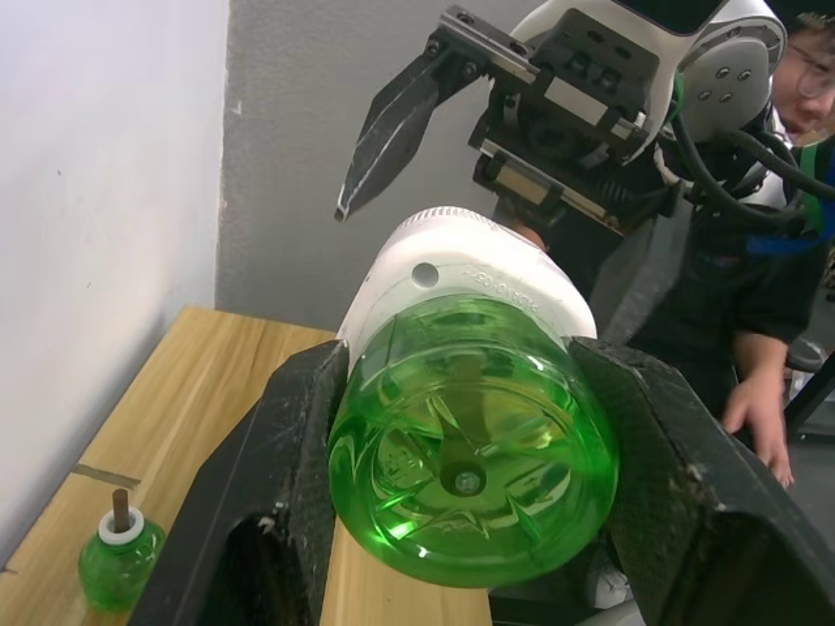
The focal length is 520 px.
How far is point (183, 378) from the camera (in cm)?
43.6
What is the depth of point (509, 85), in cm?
16.0
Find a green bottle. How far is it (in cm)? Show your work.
Location: (474, 457)
Opposite edges: (343, 401), (614, 492)
Size in the image = sqrt((614 - 343)^2 + (492 - 401)^2) = 286 px
Real size: about 4.3 cm
Distance = focal length * real size / size in the image = 520 * 4.3 / 286 = 7.8 cm
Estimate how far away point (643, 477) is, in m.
0.07
